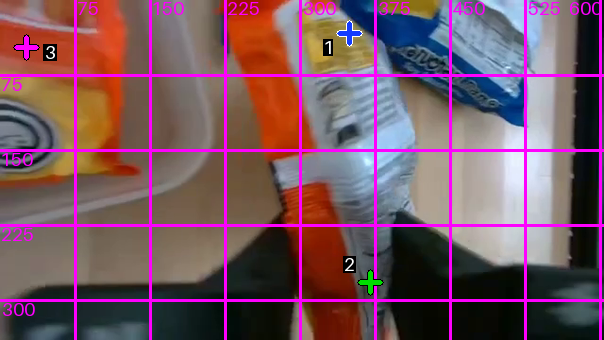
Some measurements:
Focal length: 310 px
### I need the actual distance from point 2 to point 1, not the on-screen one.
Roughly 6.6 centimetres in a straight line.

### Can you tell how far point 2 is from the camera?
Maybe 8.3 centimetres.

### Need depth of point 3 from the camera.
9.1 centimetres from the camera.

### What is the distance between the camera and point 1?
I'd estimate 7.8 centimetres.

